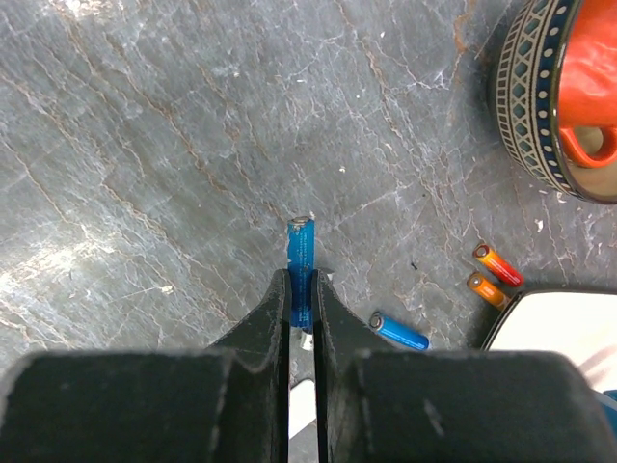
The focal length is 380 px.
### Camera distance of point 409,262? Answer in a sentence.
Measured from the camera, point 409,262 is 0.213 meters away.

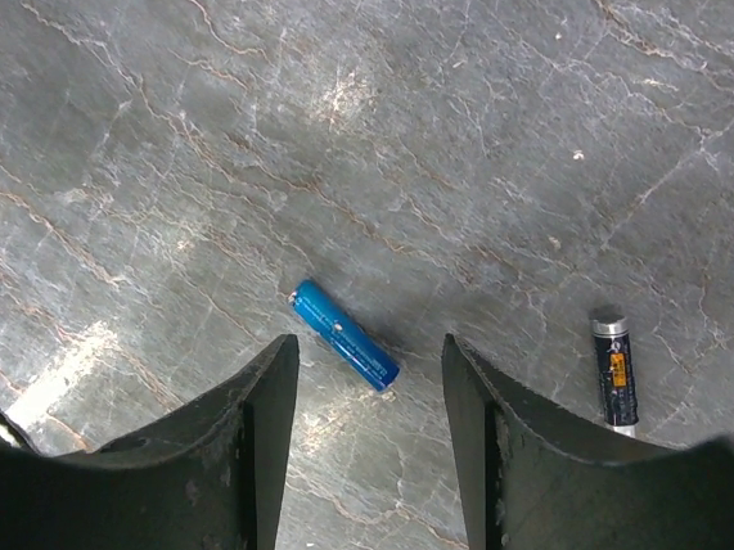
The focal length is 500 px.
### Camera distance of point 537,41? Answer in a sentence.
Measured from the camera, point 537,41 is 0.144 meters away.

